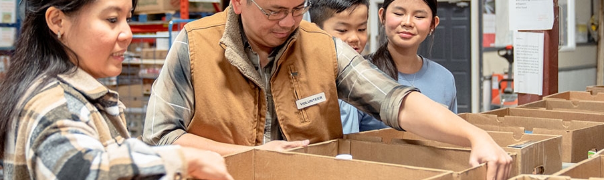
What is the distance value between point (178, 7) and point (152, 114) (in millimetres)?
5664

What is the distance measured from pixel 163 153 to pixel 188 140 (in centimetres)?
83

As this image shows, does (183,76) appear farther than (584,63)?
No

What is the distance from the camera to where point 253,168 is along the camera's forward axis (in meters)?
1.80

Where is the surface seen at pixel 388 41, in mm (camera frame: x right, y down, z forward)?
(351, -200, 3235)

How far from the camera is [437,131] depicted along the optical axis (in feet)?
6.48

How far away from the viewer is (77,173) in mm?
1198

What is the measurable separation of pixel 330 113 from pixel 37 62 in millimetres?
932

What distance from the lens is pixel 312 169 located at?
5.63 feet

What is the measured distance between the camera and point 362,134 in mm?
2170

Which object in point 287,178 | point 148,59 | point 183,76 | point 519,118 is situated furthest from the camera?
point 148,59

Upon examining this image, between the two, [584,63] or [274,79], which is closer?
[274,79]

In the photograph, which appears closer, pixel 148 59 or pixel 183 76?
pixel 183 76

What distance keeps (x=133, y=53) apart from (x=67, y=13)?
6.64 meters

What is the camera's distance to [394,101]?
208 centimetres

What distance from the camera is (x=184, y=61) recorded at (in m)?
2.12

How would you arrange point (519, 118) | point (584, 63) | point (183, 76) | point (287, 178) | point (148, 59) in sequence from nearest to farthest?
1. point (287, 178)
2. point (183, 76)
3. point (519, 118)
4. point (148, 59)
5. point (584, 63)

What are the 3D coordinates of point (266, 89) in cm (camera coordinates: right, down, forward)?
(-9, 0, 217)

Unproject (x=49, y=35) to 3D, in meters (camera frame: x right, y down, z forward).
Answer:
(-0.46, -0.10, 1.49)

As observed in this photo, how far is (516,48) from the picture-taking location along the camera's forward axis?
4.09 m

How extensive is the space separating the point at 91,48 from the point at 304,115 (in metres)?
0.82

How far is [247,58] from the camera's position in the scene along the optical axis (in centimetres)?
214

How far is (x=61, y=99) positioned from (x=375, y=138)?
0.96 meters
